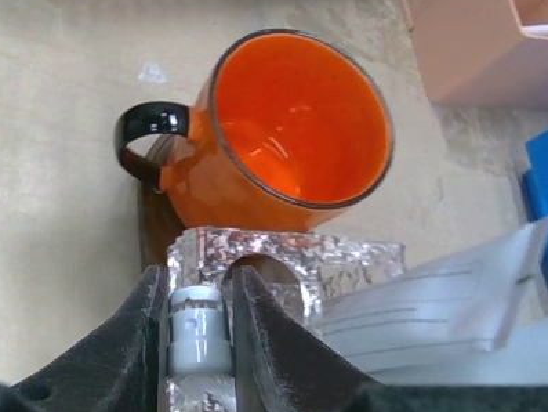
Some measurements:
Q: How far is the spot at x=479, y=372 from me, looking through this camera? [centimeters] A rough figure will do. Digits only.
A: 18
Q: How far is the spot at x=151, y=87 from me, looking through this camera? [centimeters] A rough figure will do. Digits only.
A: 37
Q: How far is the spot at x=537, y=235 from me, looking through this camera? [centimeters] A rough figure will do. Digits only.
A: 19
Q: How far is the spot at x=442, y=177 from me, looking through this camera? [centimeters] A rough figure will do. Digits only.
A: 45
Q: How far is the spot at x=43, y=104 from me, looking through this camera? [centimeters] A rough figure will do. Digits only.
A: 33
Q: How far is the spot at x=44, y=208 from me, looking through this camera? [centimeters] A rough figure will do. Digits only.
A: 31
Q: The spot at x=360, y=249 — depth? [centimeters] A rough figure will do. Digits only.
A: 26
